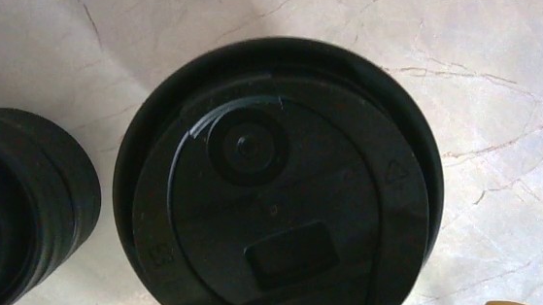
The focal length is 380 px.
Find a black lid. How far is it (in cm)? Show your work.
Pixel: (278, 186)
Endpoints: (154, 92), (406, 296)
Apparent size = sqrt((406 - 154)**2 + (296 - 92)**2) = 324 px
True size ~ 8.4 cm
Depth = focal length * true size / apparent size = 380 * 8.4 / 324 = 9.9 cm
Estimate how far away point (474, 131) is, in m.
0.211
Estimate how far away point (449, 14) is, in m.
0.192
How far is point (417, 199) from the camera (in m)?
0.092
